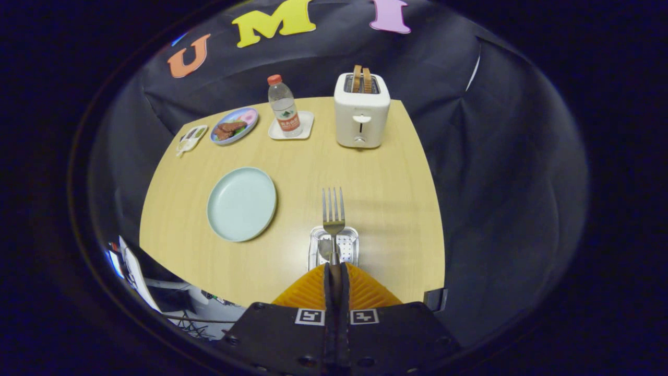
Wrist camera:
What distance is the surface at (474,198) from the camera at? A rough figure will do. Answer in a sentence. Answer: It's roughly 55 centimeters from the lens.
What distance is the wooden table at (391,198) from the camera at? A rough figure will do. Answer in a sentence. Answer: It's roughly 37 centimeters from the lens.
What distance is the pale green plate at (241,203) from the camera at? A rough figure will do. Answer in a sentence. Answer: It's roughly 37 centimeters from the lens.
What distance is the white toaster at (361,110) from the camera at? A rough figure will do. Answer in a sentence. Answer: It's roughly 31 centimeters from the lens.
